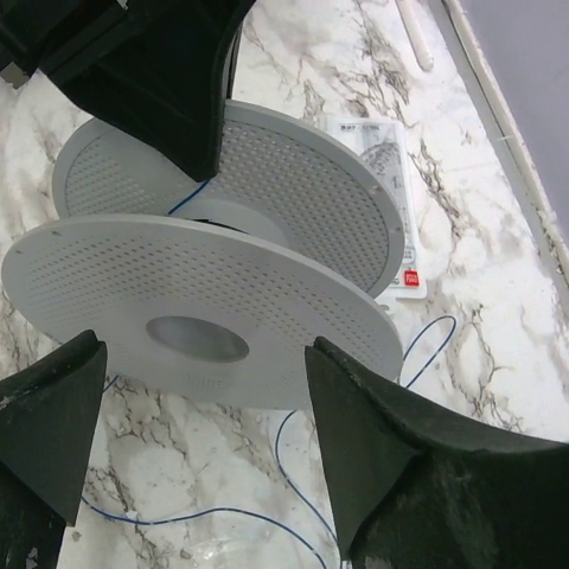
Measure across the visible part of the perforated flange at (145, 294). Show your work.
Physical span ≈ 18.2 cm
Endpoints: (8, 252), (398, 371)
Apparent span = √((398 − 8)² + (371 − 252)²) = 408 px
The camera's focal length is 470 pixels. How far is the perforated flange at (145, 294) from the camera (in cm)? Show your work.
Depth = focal length × physical span / apparent span = 470 × 18.2 / 408 = 21.0 cm
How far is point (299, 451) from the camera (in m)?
0.340
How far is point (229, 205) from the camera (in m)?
0.231
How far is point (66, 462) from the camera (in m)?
0.114
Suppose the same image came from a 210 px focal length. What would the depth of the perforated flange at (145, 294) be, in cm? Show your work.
Depth = focal length × physical span / apparent span = 210 × 18.2 / 408 = 9.4 cm
